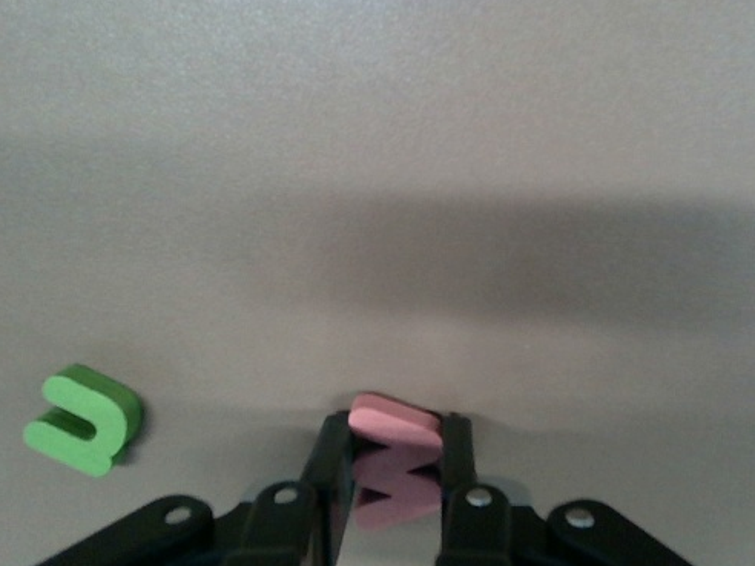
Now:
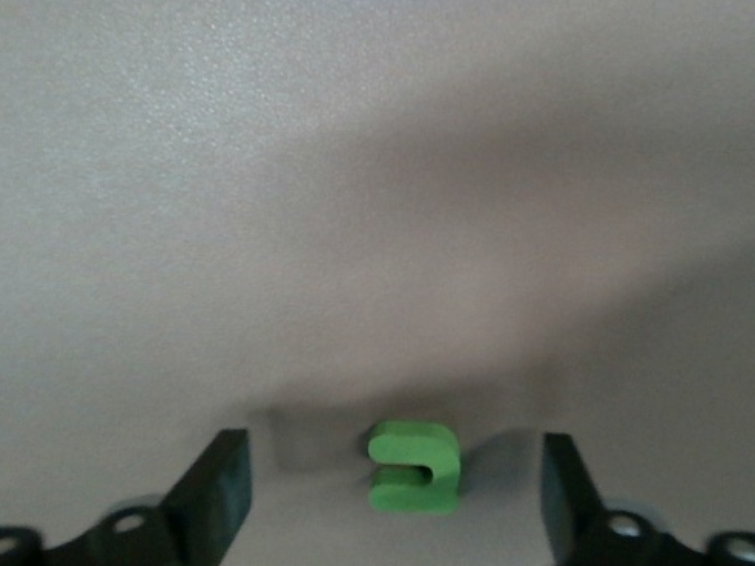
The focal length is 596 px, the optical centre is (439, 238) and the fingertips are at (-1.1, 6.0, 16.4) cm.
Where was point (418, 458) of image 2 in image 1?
[87, 413]
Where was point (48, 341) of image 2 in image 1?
out of view
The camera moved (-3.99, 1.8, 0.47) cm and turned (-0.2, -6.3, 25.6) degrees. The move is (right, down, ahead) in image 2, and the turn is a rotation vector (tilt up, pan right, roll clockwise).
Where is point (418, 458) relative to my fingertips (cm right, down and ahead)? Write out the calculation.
Same point in image 1: (87, 413)
Lens distortion: small
Corrected for the turn = (87, 413) rotated by (0.2, 6.3, -25.6) degrees = (271, 517)
Parallax in x = 271 − 418 = -147 px
Pixels from centre = 271 − 439 = -168 px
Depth = (focal length × move right − pixels from centre × move ahead) / parallax = (596 × (-3.99) − (-168) × 0.47) / (-147) = (-2378.04 − (-78.96)) / (-147) = -2299.08 / (-147) = 15.6 cm
Right of the camera = (x − centre x) × depth / focal length = (418 − 439) × 15.6 / 596 = -0.5 cm
Down from the camera = (y − centre y) × depth / focal length = (458 − 238) × 15.6 / 596 = 5.8 cm
From the fingertips = (right, down, depth) − fingertips = (-0.5, 5.8, 15.6) − (-1.1, 6.0, 16.4) = (0.6, -0.2, -0.8) cm
Between the fingers? yes
